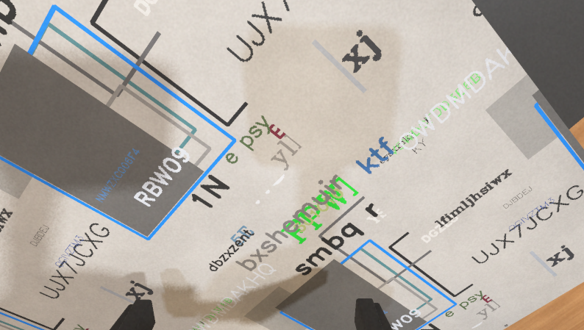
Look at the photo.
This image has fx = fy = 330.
Between pixel <76, 229> and pixel <45, 93>, the one more in the foreground is pixel <45, 93>.
The distance from the camera to pixel <159, 169> is 105 mm.
Looking through the camera, pixel <205, 161> is about 105 mm away.
From where the picture was taken, pixel <281, 10> is about 86 mm away.
